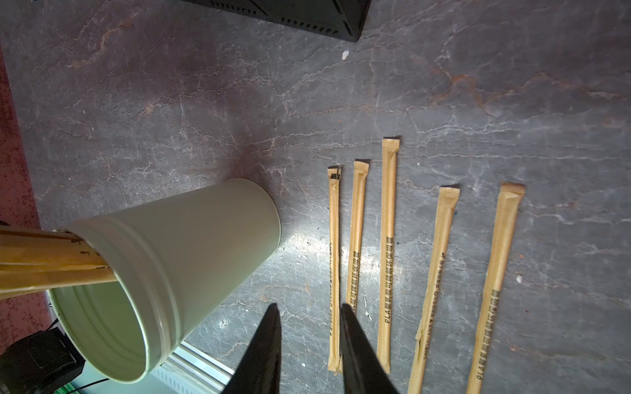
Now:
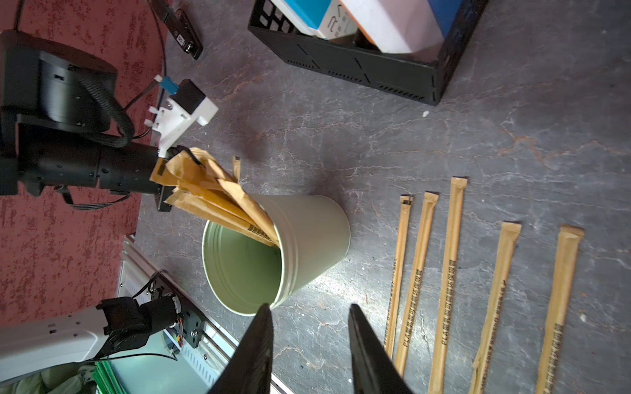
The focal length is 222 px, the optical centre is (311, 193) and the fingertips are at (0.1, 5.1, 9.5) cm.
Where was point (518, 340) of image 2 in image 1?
[457, 308]
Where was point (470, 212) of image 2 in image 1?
[405, 179]
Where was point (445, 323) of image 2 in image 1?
[387, 303]
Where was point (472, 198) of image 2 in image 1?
[407, 162]
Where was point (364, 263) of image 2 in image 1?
[299, 250]
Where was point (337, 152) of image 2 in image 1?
[247, 120]
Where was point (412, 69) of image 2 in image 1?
out of view
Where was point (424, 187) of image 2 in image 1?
[353, 155]
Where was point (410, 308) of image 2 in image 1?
[352, 292]
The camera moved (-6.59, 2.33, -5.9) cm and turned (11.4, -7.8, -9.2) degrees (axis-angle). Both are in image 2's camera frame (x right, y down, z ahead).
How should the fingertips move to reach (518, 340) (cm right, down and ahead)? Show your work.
In image 1: (457, 308)
Lens distortion: small
Without the rotation = (457, 308) rotated by (-11.4, 7.8, 9.2) degrees = (503, 423)
Shift in y = 423 - 340 = 83 px
Pixels from centre = 423 - 193 = 230 px
Depth = (focal length · move down - pixels from centre · move ahead) / shift = (222 · 2.33 - 230 · (-5.9)) / 83 = (517.26 - (-1357)) / 83 = 1874.26 / 83 = 22.6 cm
Right of the camera ≈ 21.1 cm
Down from the camera ≈ 14.0 cm
Offset = (right, down, depth) - fingertips = (21.1, 14.0, 22.6) - (0.1, 5.1, 9.5) = (21.0, 8.9, 13.1) cm
If I closed now, would that point be between the fingertips? no
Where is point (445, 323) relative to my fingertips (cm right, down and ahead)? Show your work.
In image 1: (387, 303)
Lens distortion: small
Without the rotation = (387, 303) rotated by (-11.4, 7.8, 9.2) degrees = (410, 390)
Shift in y = 390 - 323 = 67 px
Pixels from centre = 390 - 193 = 197 px
Depth = (focal length · move down - pixels from centre · move ahead) / shift = (222 · 2.33 - 197 · (-5.9)) / 67 = (517.26 - (-1162.3)) / 67 = 1679.56 / 67 = 25.1 cm
Right of the camera ≈ 15.2 cm
Down from the camera ≈ 13.8 cm
Offset = (right, down, depth) - fingertips = (15.2, 13.8, 25.1) - (0.1, 5.1, 9.5) = (15.1, 8.7, 15.6) cm
If I closed now, would that point be between the fingertips? no
